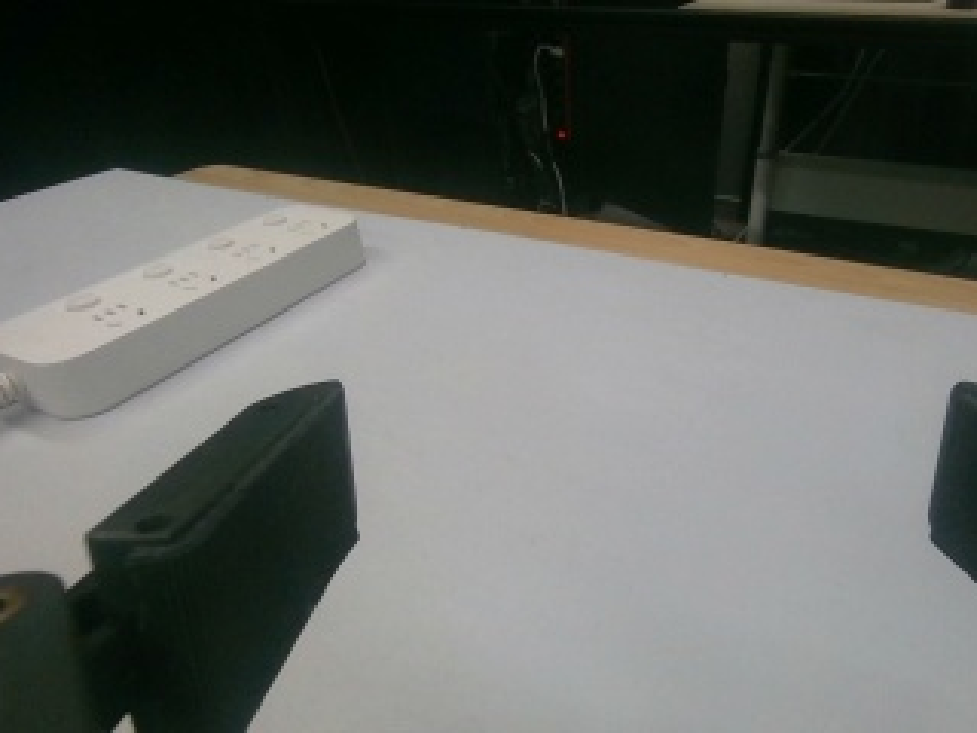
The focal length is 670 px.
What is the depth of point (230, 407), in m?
0.31
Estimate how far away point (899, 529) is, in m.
0.24
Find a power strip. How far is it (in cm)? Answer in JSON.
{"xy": [172, 309], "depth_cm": 33.2}
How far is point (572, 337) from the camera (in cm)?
36.3
